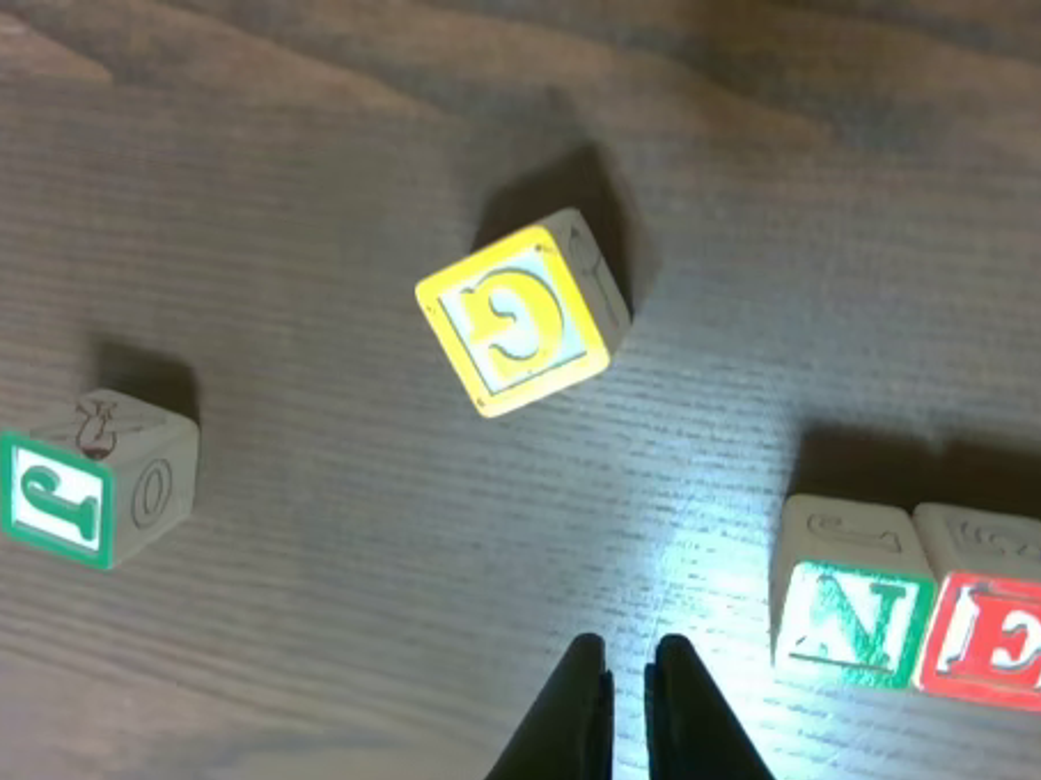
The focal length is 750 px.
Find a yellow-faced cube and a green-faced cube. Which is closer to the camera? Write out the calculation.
Yellow-faced cube: pixel (521, 306), depth ≈ 14.2 cm
Green-faced cube: pixel (95, 466), depth ≈ 17.0 cm
Depths: 14.2 < 17.0
Closer: yellow-faced cube
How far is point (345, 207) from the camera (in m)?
0.171
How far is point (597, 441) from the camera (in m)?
0.182
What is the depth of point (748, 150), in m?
0.154
